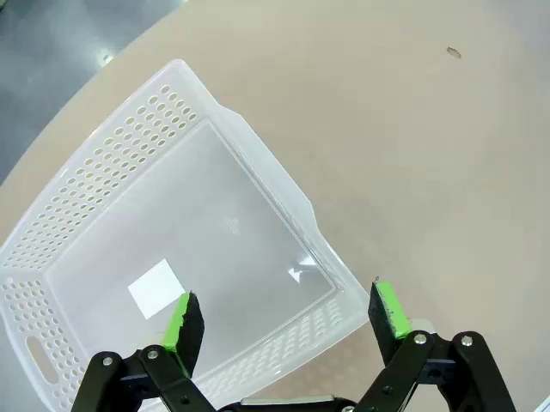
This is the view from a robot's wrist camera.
Find which of the spot at pixel column 20, row 297 and the spot at pixel column 87, row 53 lies farther from the camera.
the spot at pixel column 87, row 53
The spot at pixel column 459, row 191 is how far from the camera? Don't use digits.
twenty-three centimetres
What's the distance from my viewpoint to the spot at pixel column 247, row 246? Don't use digits.
twenty-five centimetres
Checking: how far is the shallow white perforated plastic basket at column 113, row 164 from my camera right now? Don't use digits.
twenty-four centimetres
